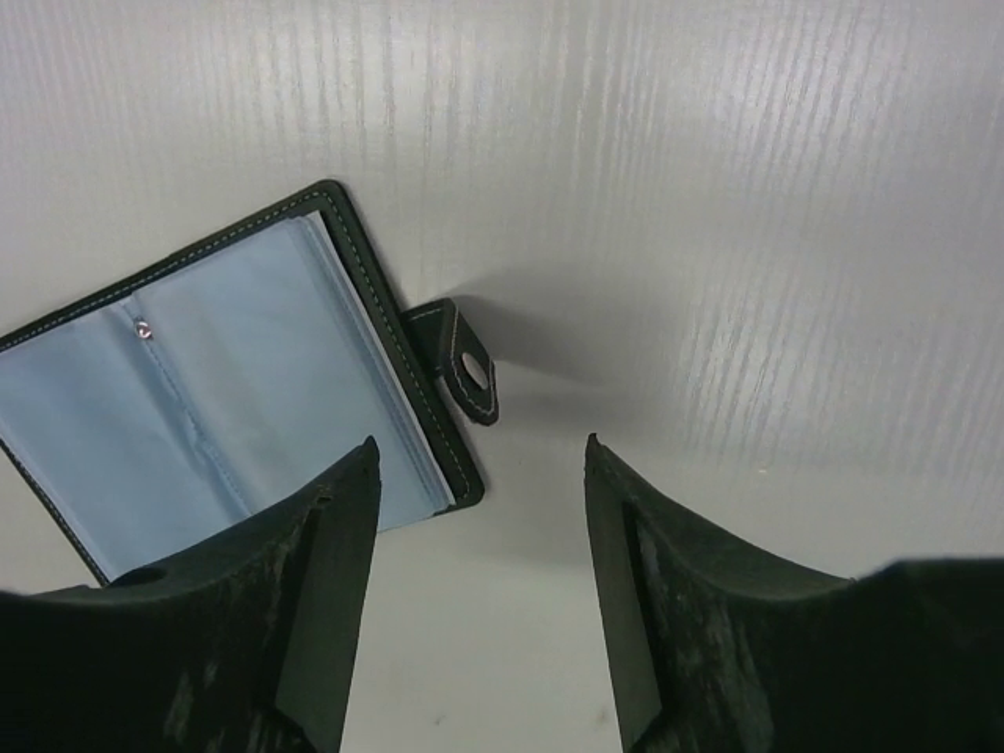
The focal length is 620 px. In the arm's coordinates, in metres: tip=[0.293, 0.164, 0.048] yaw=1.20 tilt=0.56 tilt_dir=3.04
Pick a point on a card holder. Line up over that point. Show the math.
Card holder: at (173, 403)
Where the gripper would land: (505, 407)
Offset right in the image ≈ -0.105 m
Offset up in the image ≈ -0.001 m
Image right, in the arm's axes = (cos(yaw), sin(yaw)) = (cos(1.20), sin(1.20)) = (0.362, 0.932)
Image up, in the arm's axes = (-sin(yaw), cos(yaw)) = (-0.932, 0.362)
Move = offset right × image right + offset up × image up = -0.105 × (0.362, 0.932) + (-0.001) × (-0.932, 0.362) = (-0.037, -0.098) m
New position = tip + move = (0.293, 0.164) + (-0.037, -0.098) = (0.256, 0.066) m
Length of the move = √((-0.037)² + (-0.098)²) = 0.105 m
Lined up before moving (within 0.02 m)? 0.105 ≥ 0.02, so no
